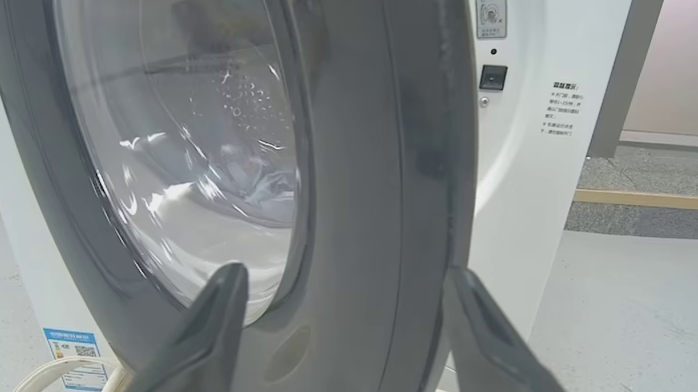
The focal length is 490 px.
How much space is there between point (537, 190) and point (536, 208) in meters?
0.020

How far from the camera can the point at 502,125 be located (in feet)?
1.517

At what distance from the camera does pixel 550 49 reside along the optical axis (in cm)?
41.4

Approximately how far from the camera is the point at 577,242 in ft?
3.893

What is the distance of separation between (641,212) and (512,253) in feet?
2.978

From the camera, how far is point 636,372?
2.583 feet

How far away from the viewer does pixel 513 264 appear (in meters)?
0.508

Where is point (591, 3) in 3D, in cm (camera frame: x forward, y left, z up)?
(39.7, -19.6, 15.6)

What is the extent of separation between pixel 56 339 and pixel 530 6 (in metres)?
0.659

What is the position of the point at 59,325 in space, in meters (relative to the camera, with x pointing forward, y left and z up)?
(0.607, 0.363, -0.163)

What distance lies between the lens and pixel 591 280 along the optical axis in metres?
1.034

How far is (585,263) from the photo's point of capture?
3.585 ft

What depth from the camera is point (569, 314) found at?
0.926 m

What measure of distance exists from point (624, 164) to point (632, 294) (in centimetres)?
47.3

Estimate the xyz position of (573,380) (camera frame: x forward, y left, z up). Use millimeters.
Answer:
(765, -364, -301)

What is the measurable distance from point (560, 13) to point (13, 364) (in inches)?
35.15

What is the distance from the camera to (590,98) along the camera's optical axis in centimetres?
42.9
